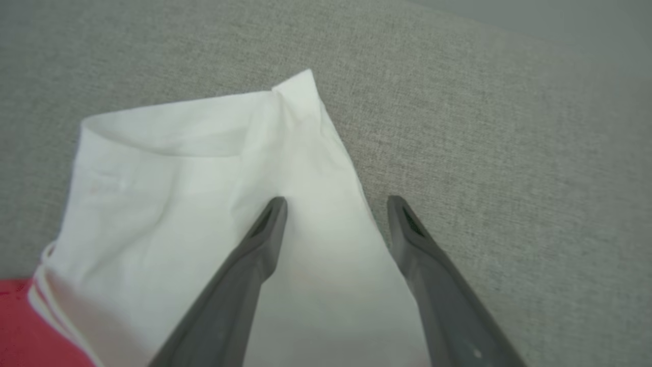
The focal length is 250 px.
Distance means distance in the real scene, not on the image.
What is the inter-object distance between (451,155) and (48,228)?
0.205m

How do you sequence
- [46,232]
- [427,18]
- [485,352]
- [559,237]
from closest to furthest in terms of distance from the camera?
[485,352], [46,232], [559,237], [427,18]

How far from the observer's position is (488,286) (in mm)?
123

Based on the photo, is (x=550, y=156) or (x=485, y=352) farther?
(x=550, y=156)

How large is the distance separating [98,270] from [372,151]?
135 mm

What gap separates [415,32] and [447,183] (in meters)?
0.102

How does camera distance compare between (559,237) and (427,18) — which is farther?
(427,18)

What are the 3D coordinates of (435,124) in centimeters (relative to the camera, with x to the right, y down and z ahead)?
(6.3, -3.3, 14.3)

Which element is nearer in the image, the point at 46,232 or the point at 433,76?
the point at 46,232

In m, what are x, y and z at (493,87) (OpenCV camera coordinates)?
(0.106, -0.060, 0.156)

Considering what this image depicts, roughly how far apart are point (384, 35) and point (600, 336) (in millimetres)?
209

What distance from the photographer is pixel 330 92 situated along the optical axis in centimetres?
14.1

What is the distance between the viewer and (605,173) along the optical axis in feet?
0.487

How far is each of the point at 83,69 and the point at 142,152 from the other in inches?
2.56

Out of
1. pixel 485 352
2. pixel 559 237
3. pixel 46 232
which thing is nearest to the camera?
pixel 485 352

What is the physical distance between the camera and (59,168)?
0.392ft

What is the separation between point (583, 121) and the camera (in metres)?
0.157

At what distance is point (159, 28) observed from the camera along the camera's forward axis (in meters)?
0.142

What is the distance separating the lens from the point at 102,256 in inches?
4.09

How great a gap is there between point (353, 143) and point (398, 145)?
25mm

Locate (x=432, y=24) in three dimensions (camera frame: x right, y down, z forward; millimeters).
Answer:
(72, -105, 165)

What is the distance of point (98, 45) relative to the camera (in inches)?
5.33

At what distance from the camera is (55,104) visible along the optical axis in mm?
125
